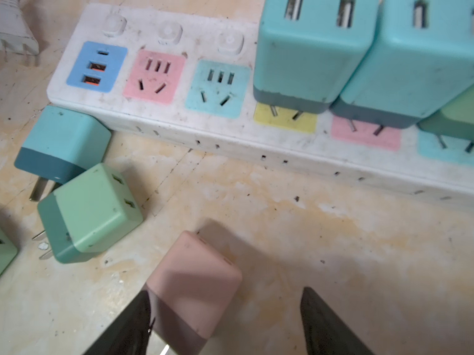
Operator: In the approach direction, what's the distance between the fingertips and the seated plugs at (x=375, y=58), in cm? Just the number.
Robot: 3.2
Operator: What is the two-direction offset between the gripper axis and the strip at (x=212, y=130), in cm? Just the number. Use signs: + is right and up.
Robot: (-0.6, 5.9)
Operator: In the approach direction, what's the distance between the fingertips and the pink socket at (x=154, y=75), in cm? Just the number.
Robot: 8.7
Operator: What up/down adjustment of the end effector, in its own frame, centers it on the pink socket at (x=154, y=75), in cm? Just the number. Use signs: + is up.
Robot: 8.6
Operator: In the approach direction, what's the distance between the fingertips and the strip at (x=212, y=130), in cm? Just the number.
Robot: 6.1
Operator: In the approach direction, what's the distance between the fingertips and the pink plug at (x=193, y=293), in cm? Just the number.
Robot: 0.6
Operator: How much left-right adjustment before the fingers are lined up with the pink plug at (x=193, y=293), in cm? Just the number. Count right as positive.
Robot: -1.4
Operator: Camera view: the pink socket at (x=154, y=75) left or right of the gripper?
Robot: left
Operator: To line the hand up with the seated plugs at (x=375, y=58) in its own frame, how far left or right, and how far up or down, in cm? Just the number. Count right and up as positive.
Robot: (5.9, 9.2)
